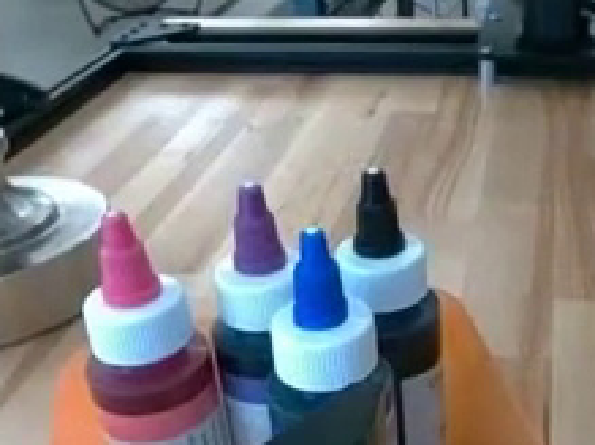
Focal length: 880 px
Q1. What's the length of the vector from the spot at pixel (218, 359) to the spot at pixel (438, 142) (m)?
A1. Roughly 0.37 metres in a straight line.

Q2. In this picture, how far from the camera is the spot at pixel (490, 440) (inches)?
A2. It's 11 inches away.

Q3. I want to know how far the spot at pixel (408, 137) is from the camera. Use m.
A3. Depth: 0.63 metres.

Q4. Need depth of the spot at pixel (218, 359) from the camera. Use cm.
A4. Looks like 27 centimetres.

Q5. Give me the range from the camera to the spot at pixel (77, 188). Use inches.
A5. Approximately 20 inches.

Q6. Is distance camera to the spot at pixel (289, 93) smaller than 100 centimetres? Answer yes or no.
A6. yes

